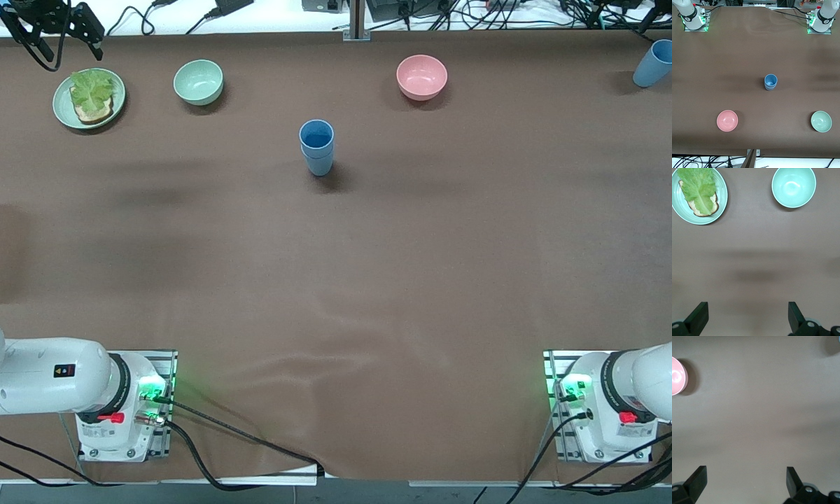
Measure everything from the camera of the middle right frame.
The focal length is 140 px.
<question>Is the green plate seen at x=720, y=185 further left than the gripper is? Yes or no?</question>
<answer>yes</answer>
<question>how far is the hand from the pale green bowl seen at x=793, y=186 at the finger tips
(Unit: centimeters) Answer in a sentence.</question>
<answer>The straight-line distance between the gripper tips and the pale green bowl seen at x=793, y=186 is 42.4 centimetres.</answer>
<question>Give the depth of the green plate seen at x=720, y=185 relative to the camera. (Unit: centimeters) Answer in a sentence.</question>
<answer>The depth at the green plate seen at x=720, y=185 is 45.8 centimetres.</answer>
